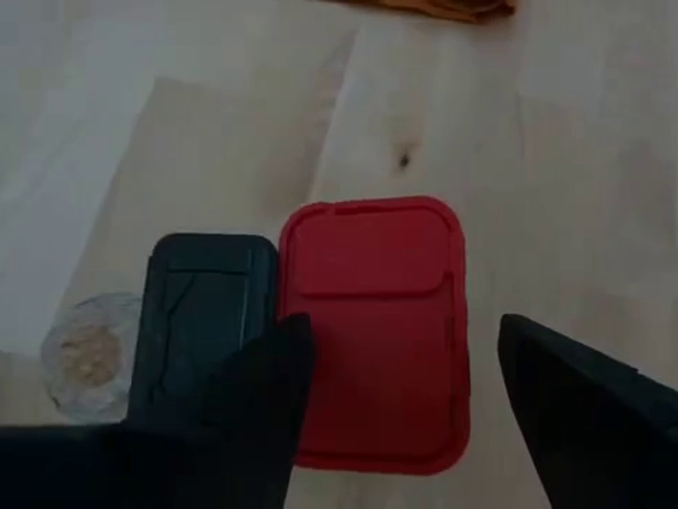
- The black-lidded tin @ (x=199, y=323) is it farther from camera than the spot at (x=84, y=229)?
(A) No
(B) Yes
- A
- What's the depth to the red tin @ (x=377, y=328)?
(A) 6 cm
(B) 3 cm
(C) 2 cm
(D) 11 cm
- D
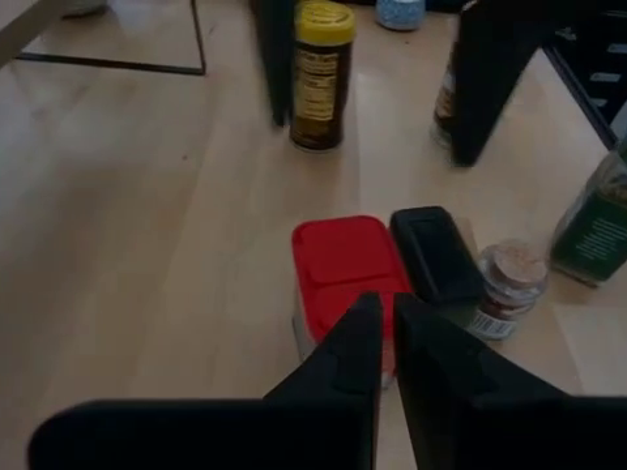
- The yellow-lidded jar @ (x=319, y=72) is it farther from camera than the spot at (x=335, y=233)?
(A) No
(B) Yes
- B
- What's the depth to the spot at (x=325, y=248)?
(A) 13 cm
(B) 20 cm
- B
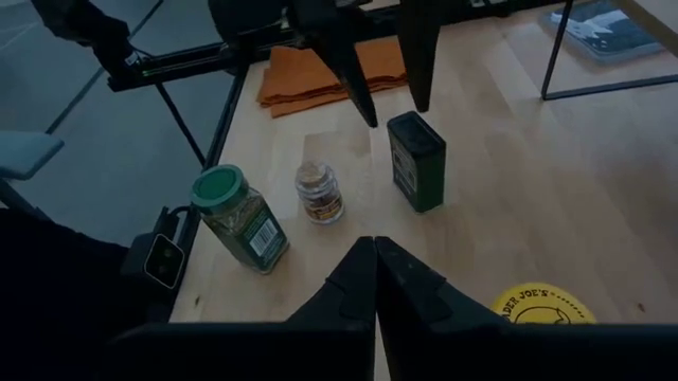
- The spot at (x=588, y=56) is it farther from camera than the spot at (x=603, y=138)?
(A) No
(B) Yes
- B
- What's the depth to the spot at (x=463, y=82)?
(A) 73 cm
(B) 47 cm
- B
